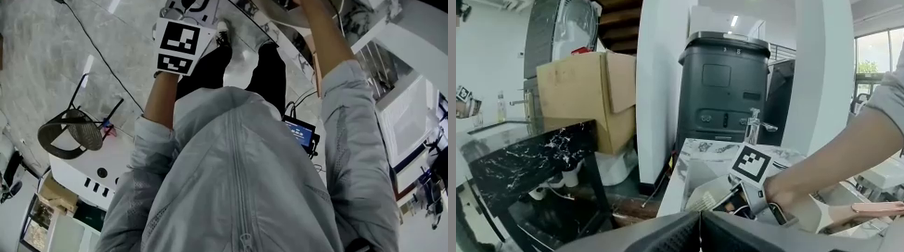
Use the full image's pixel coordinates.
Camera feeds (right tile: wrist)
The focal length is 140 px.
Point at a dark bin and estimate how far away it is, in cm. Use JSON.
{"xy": [723, 89], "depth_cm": 78.6}
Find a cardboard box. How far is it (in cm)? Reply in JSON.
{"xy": [584, 93], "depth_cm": 50.3}
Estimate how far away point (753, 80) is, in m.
0.78
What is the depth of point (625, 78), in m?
0.60
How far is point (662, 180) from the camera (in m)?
1.03
